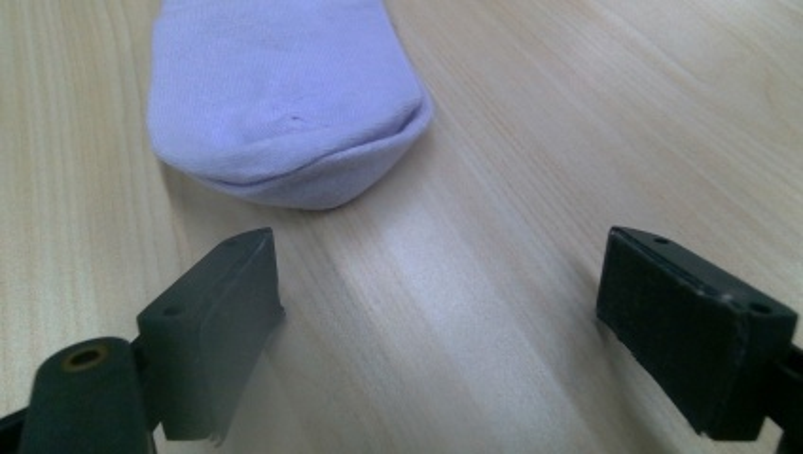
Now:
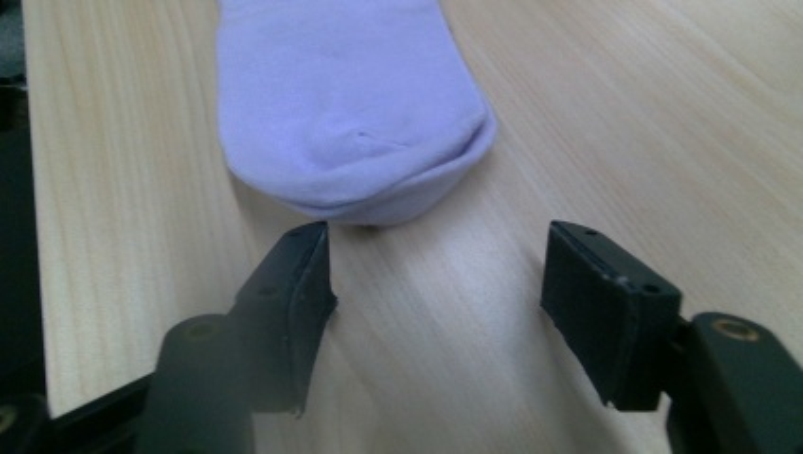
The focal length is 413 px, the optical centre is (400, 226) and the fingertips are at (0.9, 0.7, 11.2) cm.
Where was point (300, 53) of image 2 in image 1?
[240, 46]
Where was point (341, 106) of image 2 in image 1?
[279, 94]
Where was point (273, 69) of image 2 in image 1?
[212, 60]
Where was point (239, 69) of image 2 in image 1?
[175, 58]
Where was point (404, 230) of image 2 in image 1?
[340, 216]
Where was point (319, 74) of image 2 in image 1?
[258, 65]
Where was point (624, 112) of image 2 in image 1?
[562, 102]
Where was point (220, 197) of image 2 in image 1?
[150, 188]
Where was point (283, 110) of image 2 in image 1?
[219, 99]
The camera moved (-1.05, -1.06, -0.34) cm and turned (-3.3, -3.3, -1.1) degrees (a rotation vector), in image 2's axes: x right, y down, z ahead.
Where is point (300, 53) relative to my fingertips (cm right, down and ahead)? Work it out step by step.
Same point in image 1: (240, 46)
Lens distortion: small
Corrected for the turn = (240, 46) rotated by (3.3, 3.3, 1.1) degrees = (267, 18)
Parallax in y = 18 - 53 = -35 px
Pixels from centre = 18 - 226 = -208 px
Depth = (focal length × move down - pixels from centre × move ahead) / parallax = (413 × (-1.06) - (-208) × (-0.34)) / (-35) = (-437.78 - 70.72) / (-35) = -508.5 / (-35) = 14.5 cm
Right of the camera = (x - centre x) × depth / focal length = (300 - 400) × 14.5 / 413 = -3.5 cm
Down from the camera = (y - centre y) × depth / focal length = (53 - 226) × 14.5 / 413 = -6.1 cm
From the fingertips = (right, down, depth) - fingertips = (-3.5, -6.1, 14.5) - (0.9, 0.7, 11.2) = (-4.4, -6.8, 3.3) cm
Between the fingers? no
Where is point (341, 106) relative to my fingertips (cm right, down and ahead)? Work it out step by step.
Same point in image 1: (279, 94)
Lens distortion: small
Corrected for the turn = (279, 94) rotated by (3.3, 3.3, 1.1) degrees = (305, 67)
Parallax in y = 67 - 106 = -39 px
Pixels from centre = 67 - 226 = -159 px
Depth = (focal length × move down - pixels from centre × move ahead) / parallax = (413 × (-1.06) - (-159) × (-0.34)) / (-39) = (-437.78 - 54.06) / (-39) = -491.84 / (-39) = 12.6 cm
Right of the camera = (x - centre x) × depth / focal length = (341 - 400) × 12.6 / 413 = -1.8 cm
Down from the camera = (y - centre y) × depth / focal length = (106 - 226) × 12.6 / 413 = -3.7 cm
From the fingertips = (right, down, depth) - fingertips = (-1.8, -3.7, 12.6) - (0.9, 0.7, 11.2) = (-2.7, -4.4, 1.4) cm
Between the fingers? no
